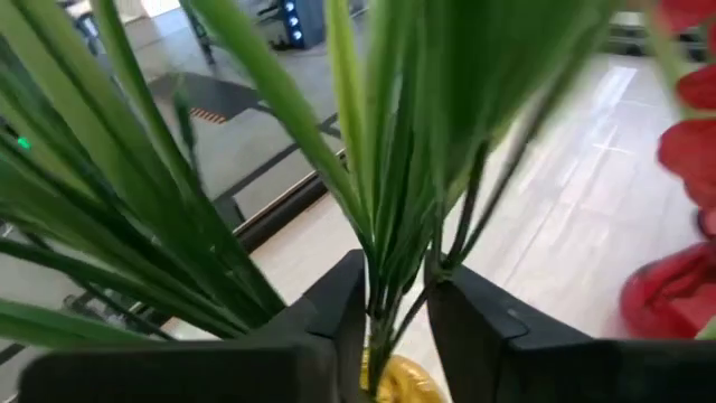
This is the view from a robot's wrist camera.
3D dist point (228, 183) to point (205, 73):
195.6 centimeters
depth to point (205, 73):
341.6 centimeters
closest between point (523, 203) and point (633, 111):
point (523, 203)
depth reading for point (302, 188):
40.9 centimeters
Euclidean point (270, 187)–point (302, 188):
154.7 centimeters
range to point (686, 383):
3.6 centimeters
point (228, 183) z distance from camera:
200.3 centimeters
